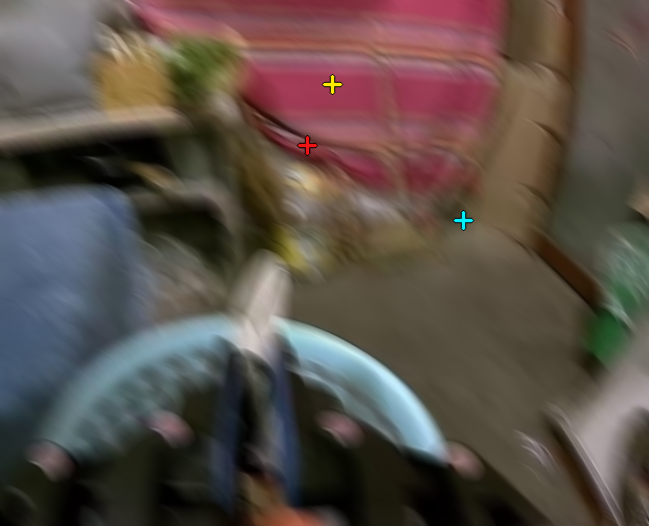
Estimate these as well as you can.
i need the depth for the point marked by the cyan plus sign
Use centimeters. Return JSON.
{"answer_cm": 161.3}

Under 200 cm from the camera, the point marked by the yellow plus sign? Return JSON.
{"answer": true}

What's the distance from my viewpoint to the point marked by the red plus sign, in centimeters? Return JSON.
{"answer_cm": 127.6}

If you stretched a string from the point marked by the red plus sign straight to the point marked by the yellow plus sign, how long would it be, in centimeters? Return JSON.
{"answer_cm": 22.3}

